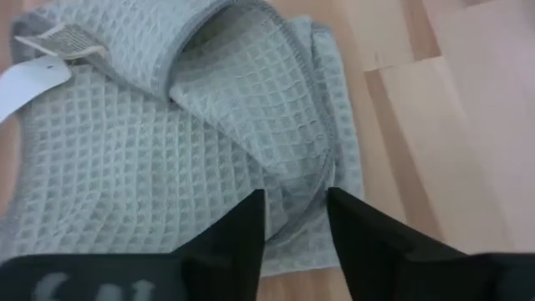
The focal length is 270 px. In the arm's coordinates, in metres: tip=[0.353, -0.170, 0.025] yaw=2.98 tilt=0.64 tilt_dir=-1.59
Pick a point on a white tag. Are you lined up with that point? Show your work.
White tag: pixel (34, 71)
Spot straight below the gripper: (295, 204)
Error right in the image ≈ -0.143 m
Error up in the image ≈ 0.074 m
Image right, in the arm's axes = (cos(yaw), sin(yaw)) = (cos(2.98), sin(2.98)) = (-0.987, 0.161)
Image up, in the arm's axes = (-sin(yaw), cos(yaw)) = (-0.161, -0.987)
Move = error right · image right + error up · image up = -0.143 · (-0.987, 0.161) + 0.074 · (-0.161, -0.987) = (0.129, -0.096) m
Target = tip + move = (0.353, -0.170) + (0.129, -0.096) = (0.482, -0.266) m
Length of the move = √(0.129² + (-0.096)²) = 0.161 m
Lined up (within 0.02 m)? 0.161 ≥ 0.02, so no
